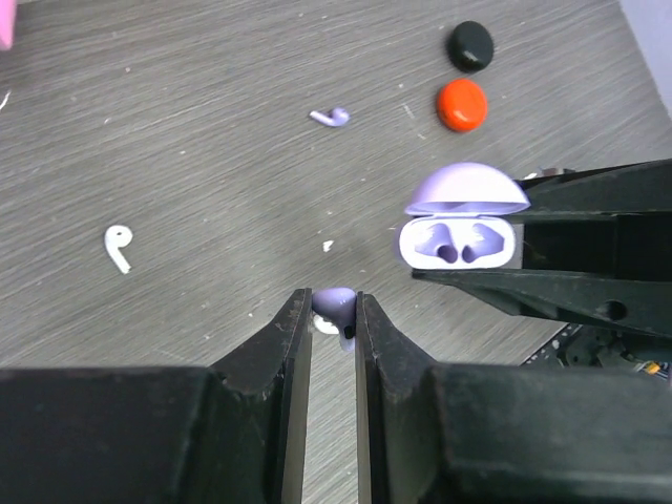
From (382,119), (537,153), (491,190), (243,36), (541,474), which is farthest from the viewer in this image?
(537,153)

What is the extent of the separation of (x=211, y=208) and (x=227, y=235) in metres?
0.023

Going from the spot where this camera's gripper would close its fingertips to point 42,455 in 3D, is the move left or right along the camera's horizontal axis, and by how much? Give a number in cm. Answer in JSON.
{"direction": "left", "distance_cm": 2.0}

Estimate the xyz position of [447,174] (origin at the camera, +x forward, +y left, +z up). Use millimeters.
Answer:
(150, -41, 29)

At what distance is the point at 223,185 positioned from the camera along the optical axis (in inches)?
12.32

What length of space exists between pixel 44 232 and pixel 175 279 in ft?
0.286

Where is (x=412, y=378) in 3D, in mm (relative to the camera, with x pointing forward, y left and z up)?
(74, -14, -22)

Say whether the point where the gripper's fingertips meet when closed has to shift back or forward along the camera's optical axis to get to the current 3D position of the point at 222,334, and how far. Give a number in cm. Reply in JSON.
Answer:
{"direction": "forward", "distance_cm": 15.0}

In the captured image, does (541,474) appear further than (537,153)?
No

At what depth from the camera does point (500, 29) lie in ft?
1.443

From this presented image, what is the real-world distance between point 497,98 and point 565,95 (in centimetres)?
10.4

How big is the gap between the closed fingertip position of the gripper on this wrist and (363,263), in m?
0.200

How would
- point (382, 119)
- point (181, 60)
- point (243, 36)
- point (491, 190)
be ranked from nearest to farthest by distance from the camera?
point (491, 190) < point (181, 60) < point (243, 36) < point (382, 119)

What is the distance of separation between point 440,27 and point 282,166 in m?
0.228

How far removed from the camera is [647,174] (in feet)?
0.517

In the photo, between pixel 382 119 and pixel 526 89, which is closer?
pixel 382 119

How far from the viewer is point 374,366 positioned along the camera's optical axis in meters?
0.081

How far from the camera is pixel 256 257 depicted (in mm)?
316

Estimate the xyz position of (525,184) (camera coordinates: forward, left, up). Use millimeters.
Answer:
(215, -99, 36)

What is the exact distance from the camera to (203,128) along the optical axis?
0.312m

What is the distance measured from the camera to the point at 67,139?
0.278 metres

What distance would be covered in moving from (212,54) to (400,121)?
0.170m

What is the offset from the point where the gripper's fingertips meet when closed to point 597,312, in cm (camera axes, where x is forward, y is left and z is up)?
(1.4, -10.7, -0.7)

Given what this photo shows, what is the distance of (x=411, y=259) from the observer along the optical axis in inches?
6.34

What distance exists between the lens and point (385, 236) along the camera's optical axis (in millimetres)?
359

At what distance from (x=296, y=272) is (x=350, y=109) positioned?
5.97 inches

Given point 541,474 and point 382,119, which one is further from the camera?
point 382,119
